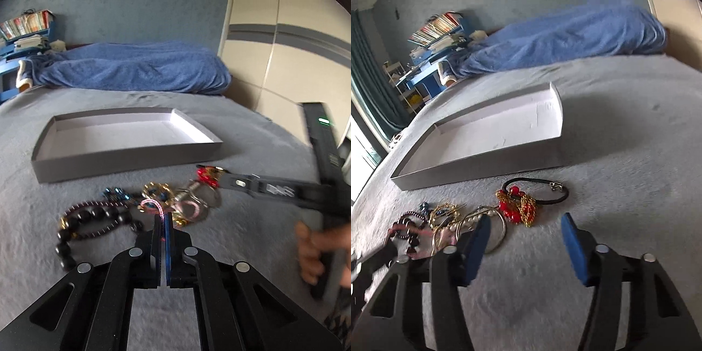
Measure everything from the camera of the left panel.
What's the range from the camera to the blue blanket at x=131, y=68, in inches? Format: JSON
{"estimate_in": 31.2}
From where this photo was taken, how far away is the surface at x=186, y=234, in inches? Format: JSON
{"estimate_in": 3.8}
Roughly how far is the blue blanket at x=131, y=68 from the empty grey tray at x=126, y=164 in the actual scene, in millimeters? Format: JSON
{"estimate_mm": 861}
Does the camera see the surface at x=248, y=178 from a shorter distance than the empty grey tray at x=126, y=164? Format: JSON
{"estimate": true}
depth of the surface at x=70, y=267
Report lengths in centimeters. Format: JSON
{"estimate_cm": 9.8}
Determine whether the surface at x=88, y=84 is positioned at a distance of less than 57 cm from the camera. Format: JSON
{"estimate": false}
